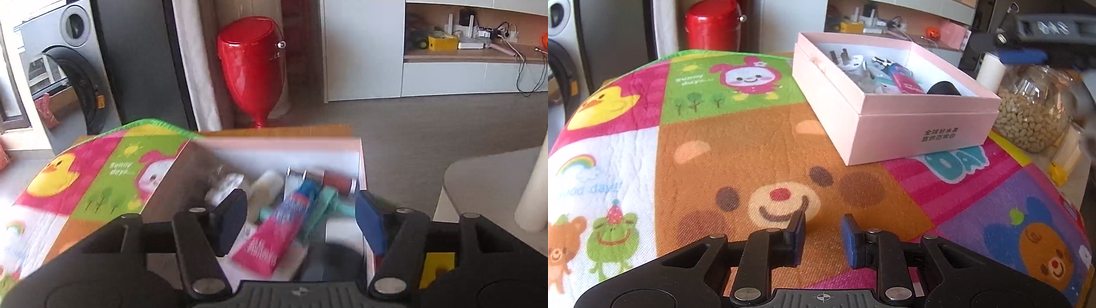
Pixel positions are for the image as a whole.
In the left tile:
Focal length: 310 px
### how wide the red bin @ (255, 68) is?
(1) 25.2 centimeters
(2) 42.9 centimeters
1

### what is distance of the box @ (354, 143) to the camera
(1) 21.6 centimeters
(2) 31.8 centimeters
2

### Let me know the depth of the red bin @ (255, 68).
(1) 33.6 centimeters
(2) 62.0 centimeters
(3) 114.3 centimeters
3

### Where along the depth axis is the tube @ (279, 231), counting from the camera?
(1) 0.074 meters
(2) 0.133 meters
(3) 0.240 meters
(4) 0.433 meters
3

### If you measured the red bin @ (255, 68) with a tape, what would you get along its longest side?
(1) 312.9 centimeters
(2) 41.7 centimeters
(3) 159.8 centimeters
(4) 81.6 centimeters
2

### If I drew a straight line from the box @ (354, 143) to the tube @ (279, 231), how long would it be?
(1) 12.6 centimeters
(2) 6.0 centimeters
1

